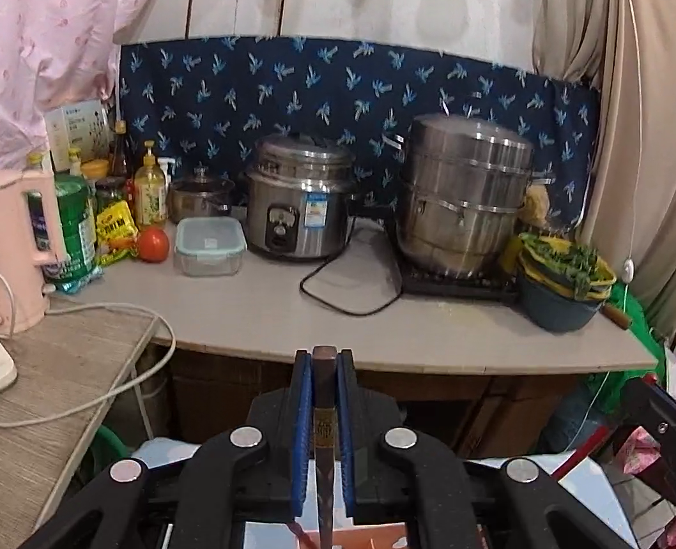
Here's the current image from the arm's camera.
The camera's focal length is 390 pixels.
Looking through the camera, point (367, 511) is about 6 cm away.
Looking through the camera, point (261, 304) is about 73 cm away.
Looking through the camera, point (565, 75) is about 95 cm away.
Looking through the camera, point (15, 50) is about 49 cm away.
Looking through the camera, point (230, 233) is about 84 cm away.
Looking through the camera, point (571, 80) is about 95 cm away.
